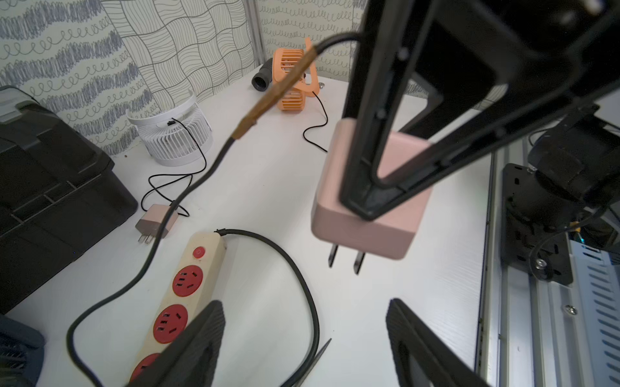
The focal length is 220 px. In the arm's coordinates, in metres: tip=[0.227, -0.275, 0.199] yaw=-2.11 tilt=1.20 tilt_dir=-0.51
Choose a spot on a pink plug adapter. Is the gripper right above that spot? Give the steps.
Pink plug adapter: at (382, 237)
Where the gripper would land: (321, 362)
Gap right in the image ~ 0.032 m
Gap up in the image ~ 0.017 m
Image right, in the arm's axes = (cos(yaw), sin(yaw)) = (cos(-2.11), sin(-2.11)) = (-0.513, -0.858)
Image up, in the arm's axes = (-sin(yaw), cos(yaw)) = (0.858, -0.513)
Move = gap right * image right + gap up * image up = 0.032 * (-0.513, -0.858) + 0.017 * (0.858, -0.513) = (-0.002, -0.036) m
Goal = tip + move = (0.227, -0.275) + (-0.002, -0.036) = (0.225, -0.311) m
Distance to move = sqrt((-0.002)**2 + (-0.036)**2) = 0.036 m
Lined up (within 0.02 m)? 0.036 >= 0.02, so no
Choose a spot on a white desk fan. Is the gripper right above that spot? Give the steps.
White desk fan: at (171, 145)
Where the gripper would land: (321, 362)
Gap right in the image ~ -0.275 m
Gap up in the image ~ 0.317 m
Image right, in the arm's axes = (cos(yaw), sin(yaw)) = (cos(-2.11), sin(-2.11)) = (-0.513, -0.858)
Image up, in the arm's axes = (-sin(yaw), cos(yaw)) = (0.858, -0.513)
Move = gap right * image right + gap up * image up = -0.275 * (-0.513, -0.858) + 0.317 * (0.858, -0.513) = (0.413, 0.073) m
Goal = tip + move = (0.227, -0.275) + (0.413, 0.073) = (0.640, -0.202) m
Distance to move = sqrt(0.413**2 + 0.073**2) = 0.419 m
Lined up (within 0.02 m)? 0.419 >= 0.02, so no
